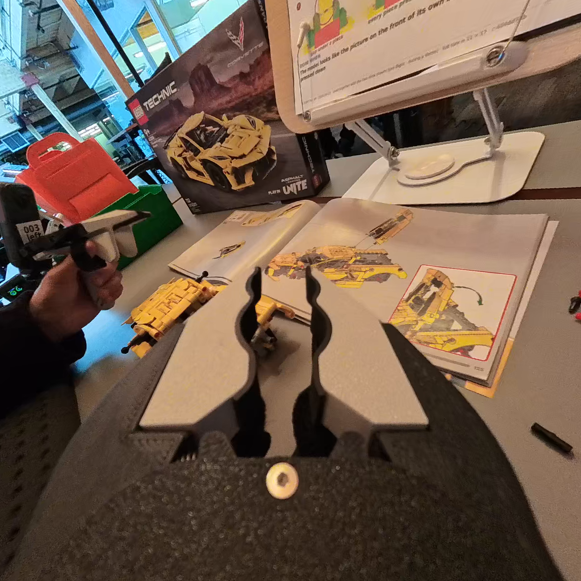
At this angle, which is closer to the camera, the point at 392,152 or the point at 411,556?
the point at 411,556

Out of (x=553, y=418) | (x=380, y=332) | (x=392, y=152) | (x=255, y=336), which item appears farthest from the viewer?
(x=392, y=152)

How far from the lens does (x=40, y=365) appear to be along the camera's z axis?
353 mm

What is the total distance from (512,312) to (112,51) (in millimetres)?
7283

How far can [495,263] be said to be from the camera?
237 mm

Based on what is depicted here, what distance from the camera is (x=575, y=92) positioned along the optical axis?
1.728m

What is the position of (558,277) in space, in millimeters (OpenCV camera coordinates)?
(205, -9, 207)

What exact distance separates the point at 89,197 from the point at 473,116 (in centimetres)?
254.2

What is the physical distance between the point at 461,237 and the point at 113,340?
0.486 metres

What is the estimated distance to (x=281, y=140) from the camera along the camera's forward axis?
448mm

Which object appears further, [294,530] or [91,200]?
[91,200]

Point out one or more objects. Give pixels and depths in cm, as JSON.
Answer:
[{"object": "open instruction booklet", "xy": [347, 231], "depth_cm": 34.3}, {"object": "black pin", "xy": [551, 438], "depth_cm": 14.0}, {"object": "table", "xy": [570, 494], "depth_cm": 12.7}]

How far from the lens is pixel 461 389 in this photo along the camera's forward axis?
0.581 ft

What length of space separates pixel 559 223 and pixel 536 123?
2120 millimetres

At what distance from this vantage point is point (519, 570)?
40mm

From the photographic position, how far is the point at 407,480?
1.91 inches

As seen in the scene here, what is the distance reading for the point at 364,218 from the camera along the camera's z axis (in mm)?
345

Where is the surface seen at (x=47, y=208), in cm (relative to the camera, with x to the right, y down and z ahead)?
(-92.5, -30.8, 100.7)
